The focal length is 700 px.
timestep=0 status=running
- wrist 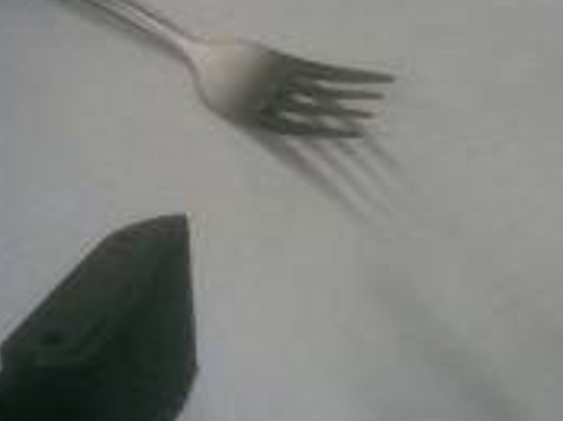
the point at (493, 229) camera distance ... 0.17 metres
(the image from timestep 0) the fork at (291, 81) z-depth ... 0.19 metres
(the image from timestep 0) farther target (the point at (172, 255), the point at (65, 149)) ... The point at (65, 149)
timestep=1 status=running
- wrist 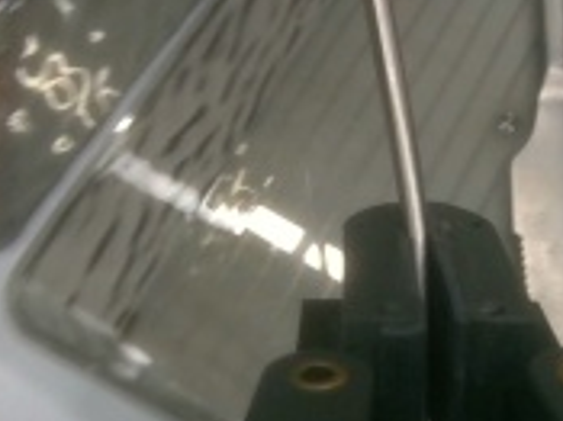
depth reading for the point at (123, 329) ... 0.22 metres
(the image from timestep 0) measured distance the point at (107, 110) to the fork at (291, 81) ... 0.05 metres
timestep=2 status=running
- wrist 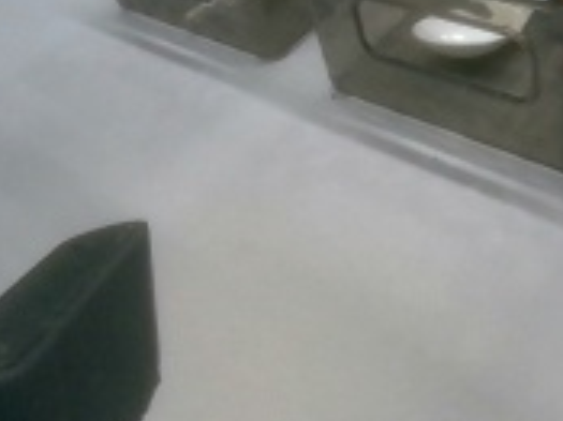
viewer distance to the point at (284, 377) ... 0.24 metres
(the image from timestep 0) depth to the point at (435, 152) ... 0.18 metres
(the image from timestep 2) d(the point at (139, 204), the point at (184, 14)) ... 0.14 metres
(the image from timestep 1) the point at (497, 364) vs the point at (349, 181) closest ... The point at (497, 364)
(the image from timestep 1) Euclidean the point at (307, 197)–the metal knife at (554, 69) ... 0.10 metres
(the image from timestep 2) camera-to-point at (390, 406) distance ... 0.22 metres
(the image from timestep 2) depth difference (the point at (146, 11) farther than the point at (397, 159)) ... 0.14 metres
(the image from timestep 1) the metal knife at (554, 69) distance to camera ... 0.24 metres
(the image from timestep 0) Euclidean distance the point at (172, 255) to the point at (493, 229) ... 0.10 metres
